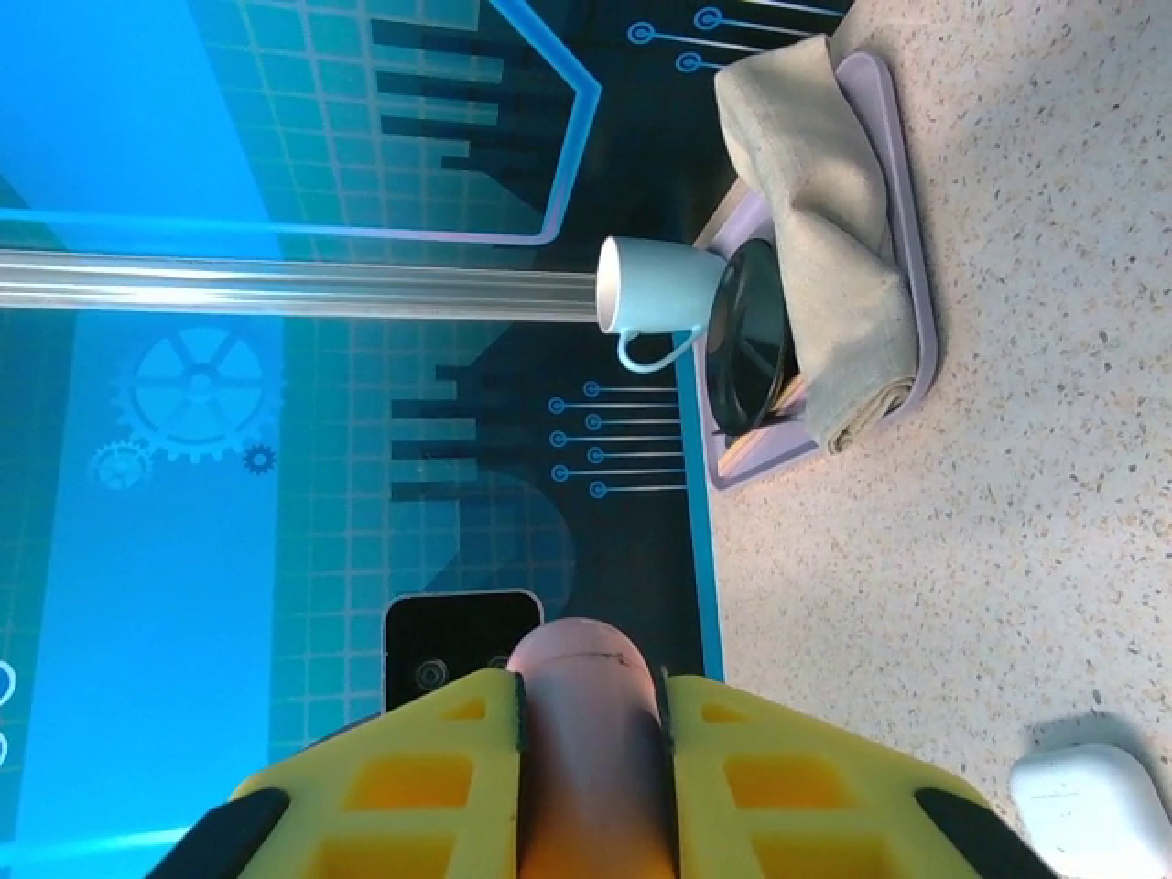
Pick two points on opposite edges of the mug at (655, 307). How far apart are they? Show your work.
Real size ≈ 10.2 cm
Opposite edges: (596, 292), (705, 320)
Size in pixels = √((705 − 596)² + (320 − 292)²) = 113 px
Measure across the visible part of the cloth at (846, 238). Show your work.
Real size ≈ 6.0 cm
Opposite edges: (779, 258), (888, 227)
Size in pixels = √((888 − 779)² + (258 − 227)²) = 113 px
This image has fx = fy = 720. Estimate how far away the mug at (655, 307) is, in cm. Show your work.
Distance = focal length × real size / size in pixels = 720 × 10.2 / 113 = 65.0 cm
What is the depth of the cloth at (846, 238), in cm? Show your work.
Distance = focal length × real size / size in pixels = 720 × 6.0 / 113 = 38.2 cm
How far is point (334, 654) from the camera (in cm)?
66.6
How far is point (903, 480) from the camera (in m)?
0.400
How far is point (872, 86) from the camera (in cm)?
40.8
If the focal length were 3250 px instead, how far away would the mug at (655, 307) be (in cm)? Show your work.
Distance = focal length × real size / size in pixels = 3250 × 10.2 / 113 = 293.4 cm
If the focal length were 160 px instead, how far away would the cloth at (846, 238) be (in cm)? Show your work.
Distance = focal length × real size / size in pixels = 160 × 6.0 / 113 = 8.5 cm
